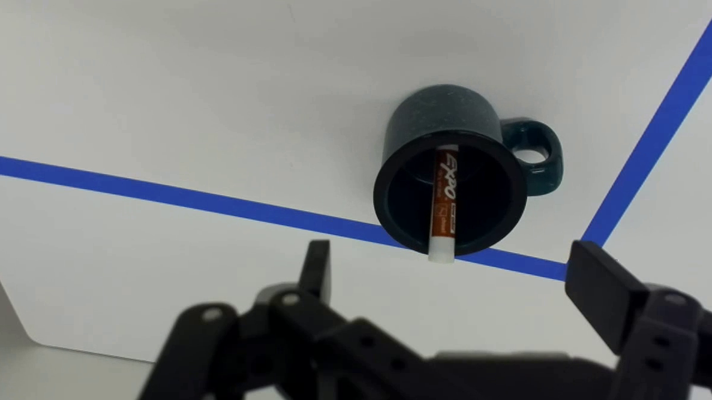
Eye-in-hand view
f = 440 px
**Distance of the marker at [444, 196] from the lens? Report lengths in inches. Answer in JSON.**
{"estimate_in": 12.7}

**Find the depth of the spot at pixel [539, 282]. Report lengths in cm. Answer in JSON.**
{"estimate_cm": 45.3}

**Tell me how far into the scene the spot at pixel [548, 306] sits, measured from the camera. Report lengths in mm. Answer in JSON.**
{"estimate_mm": 472}

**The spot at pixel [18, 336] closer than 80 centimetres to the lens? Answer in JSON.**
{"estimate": true}

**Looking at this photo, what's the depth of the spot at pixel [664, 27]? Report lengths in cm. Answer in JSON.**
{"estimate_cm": 30.4}

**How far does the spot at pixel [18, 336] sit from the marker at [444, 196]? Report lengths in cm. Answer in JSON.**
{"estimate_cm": 60.5}

